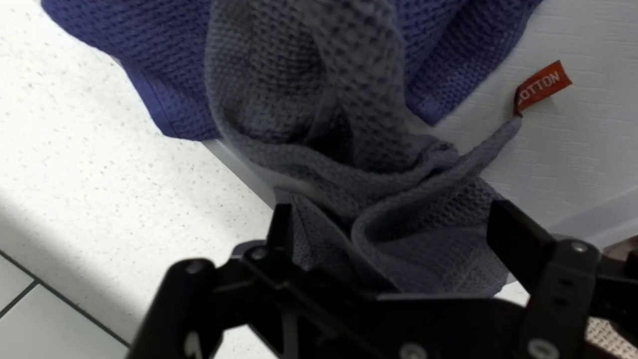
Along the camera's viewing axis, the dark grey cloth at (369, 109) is 0.132 meters out.
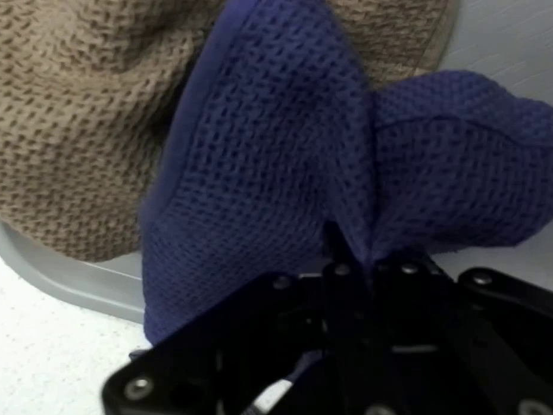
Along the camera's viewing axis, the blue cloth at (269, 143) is 0.146 meters out.
